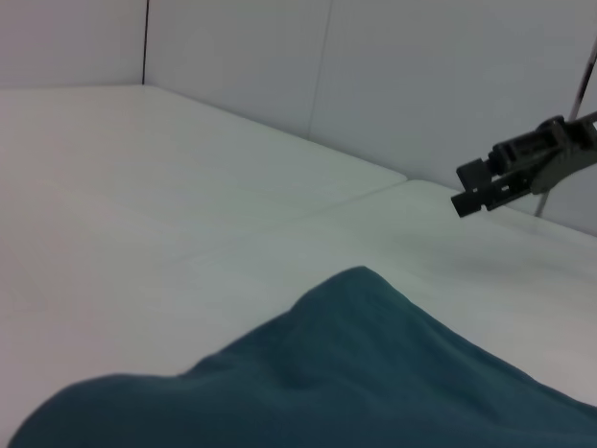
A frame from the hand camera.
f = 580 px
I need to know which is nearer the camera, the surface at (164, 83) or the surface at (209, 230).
Going with the surface at (209, 230).
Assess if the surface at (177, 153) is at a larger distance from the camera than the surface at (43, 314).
yep
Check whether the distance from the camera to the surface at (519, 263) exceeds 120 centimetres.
nope
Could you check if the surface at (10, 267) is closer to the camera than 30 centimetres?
nope
